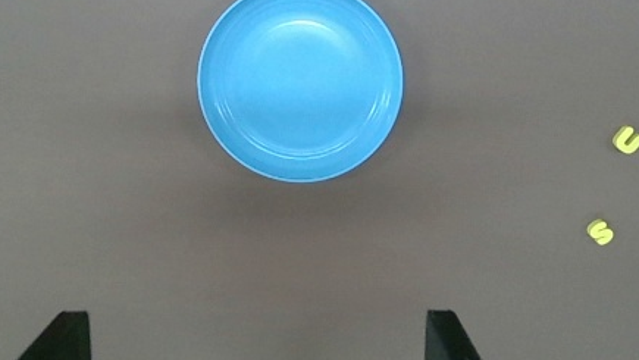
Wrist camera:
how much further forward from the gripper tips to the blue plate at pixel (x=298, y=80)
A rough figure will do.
41 centimetres

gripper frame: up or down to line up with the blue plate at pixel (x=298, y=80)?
up

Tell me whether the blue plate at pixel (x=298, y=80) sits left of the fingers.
no

